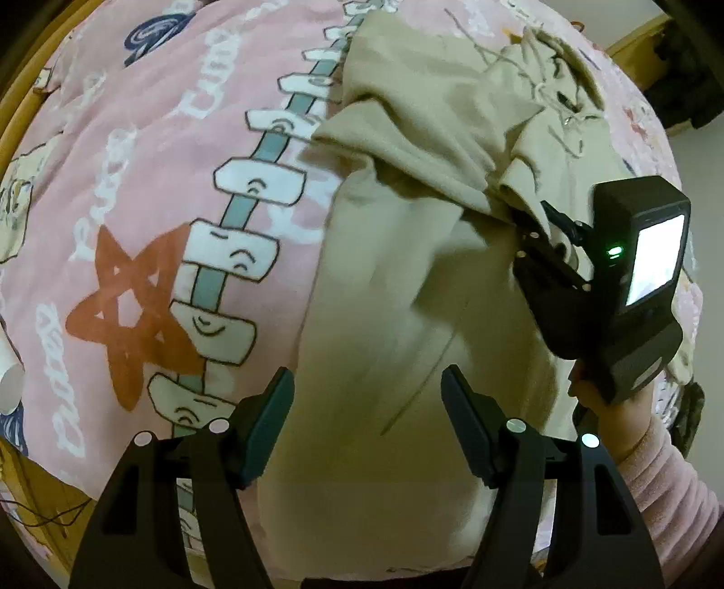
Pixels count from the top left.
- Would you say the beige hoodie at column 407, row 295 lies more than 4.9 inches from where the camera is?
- yep
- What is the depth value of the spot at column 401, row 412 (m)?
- Measured from the camera, the spot at column 401, row 412 is 0.188 meters away.
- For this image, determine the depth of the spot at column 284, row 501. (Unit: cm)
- The z-distance from the camera to the spot at column 284, row 501 is 16.0 centimeters.
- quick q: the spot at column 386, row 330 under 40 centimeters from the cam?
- yep
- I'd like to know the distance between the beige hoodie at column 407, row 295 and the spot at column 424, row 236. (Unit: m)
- The segment joining the beige hoodie at column 407, row 295 and the spot at column 424, row 236 has a length of 0.049 meters.
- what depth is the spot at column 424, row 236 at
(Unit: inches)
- From the lens, the spot at column 424, row 236 is about 8.3 inches away.
